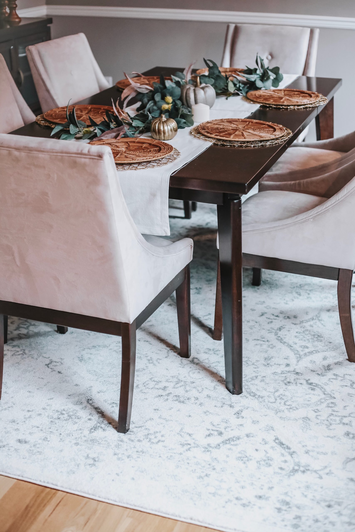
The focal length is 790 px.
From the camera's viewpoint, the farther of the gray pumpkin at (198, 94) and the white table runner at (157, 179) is the gray pumpkin.
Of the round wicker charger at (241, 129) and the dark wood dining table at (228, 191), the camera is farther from the round wicker charger.
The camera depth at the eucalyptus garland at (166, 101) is 3.26 meters.
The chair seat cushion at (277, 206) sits 3.18 meters from the camera.
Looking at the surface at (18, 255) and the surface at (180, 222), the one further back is the surface at (180, 222).
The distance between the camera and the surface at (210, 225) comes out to 4.16 meters.
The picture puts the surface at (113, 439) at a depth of 2.75 meters.
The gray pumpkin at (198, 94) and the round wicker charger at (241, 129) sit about 0.32 meters from each other.
